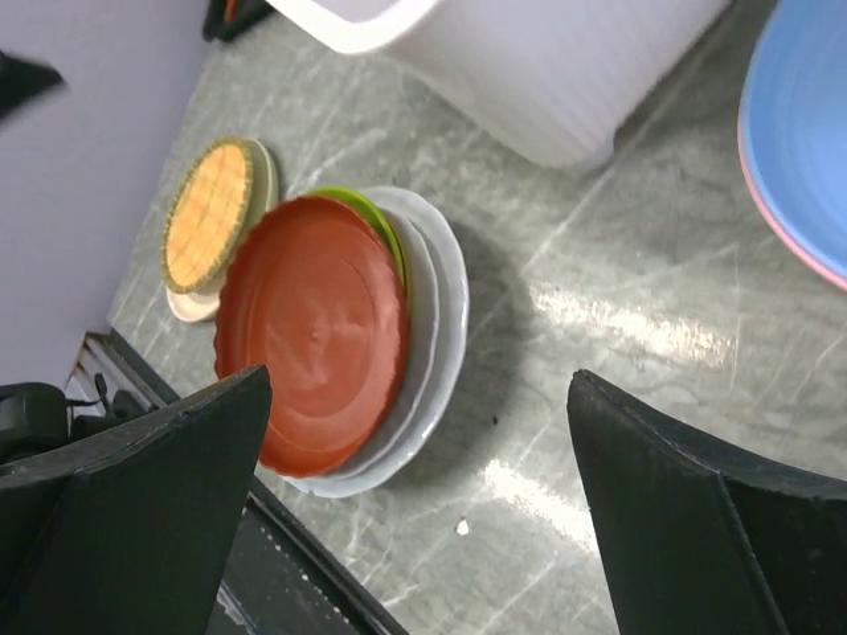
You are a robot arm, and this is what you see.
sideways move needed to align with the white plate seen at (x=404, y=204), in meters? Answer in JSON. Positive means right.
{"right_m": -0.015}

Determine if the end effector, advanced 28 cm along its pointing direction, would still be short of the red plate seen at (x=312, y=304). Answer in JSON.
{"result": false}

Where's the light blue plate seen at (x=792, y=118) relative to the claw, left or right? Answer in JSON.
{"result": "right"}

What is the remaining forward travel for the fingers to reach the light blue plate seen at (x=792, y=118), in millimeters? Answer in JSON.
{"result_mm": 133}

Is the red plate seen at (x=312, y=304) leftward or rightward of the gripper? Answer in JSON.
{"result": "left"}

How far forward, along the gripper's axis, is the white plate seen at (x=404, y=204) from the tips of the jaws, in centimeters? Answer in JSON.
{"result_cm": 19.0}

